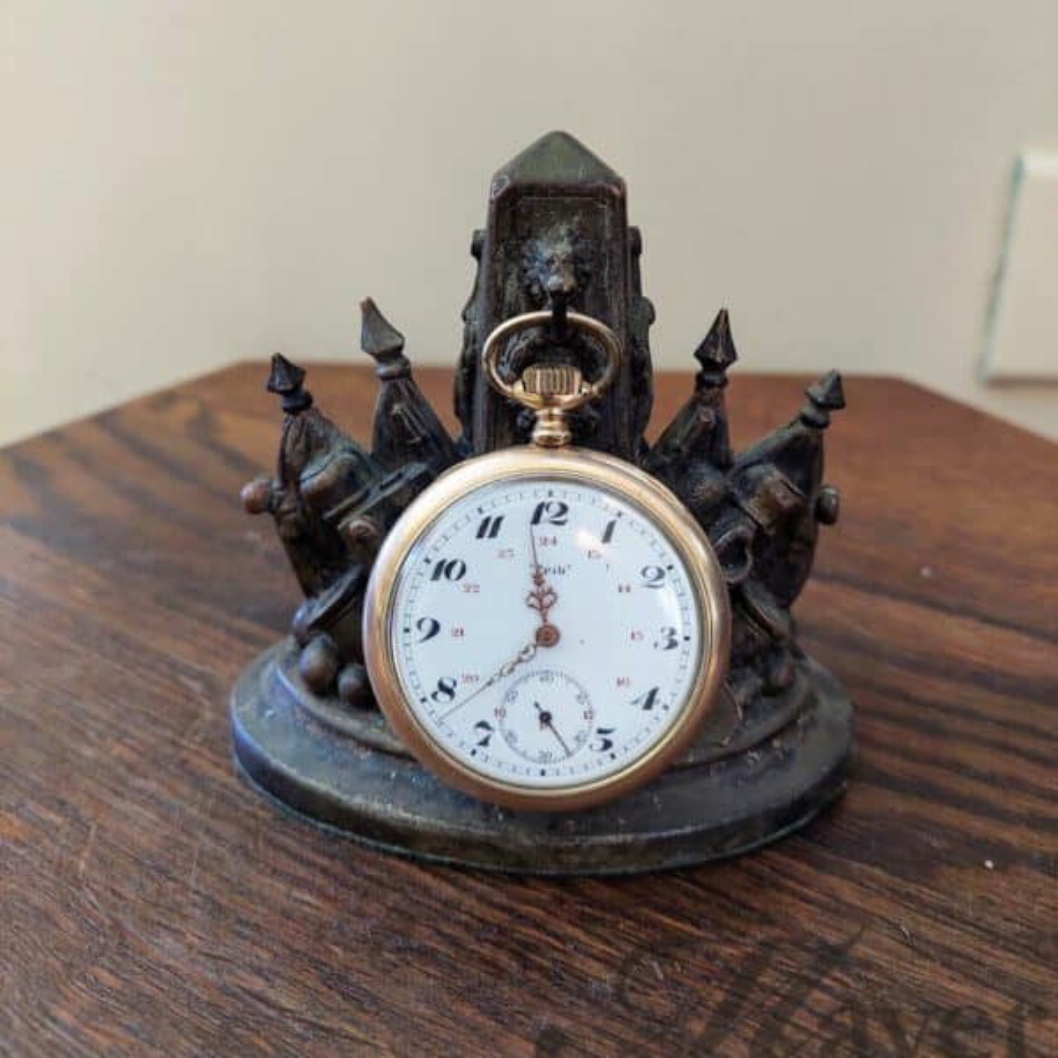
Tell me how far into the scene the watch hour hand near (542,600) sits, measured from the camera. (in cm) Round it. The depth is 27cm.
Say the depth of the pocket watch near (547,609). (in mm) Looks like 272mm.
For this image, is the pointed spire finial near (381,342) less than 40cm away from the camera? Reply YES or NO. YES
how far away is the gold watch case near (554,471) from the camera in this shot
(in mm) Approximately 267mm.
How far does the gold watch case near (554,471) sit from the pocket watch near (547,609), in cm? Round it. It's about 2cm.
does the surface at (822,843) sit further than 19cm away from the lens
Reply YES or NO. YES
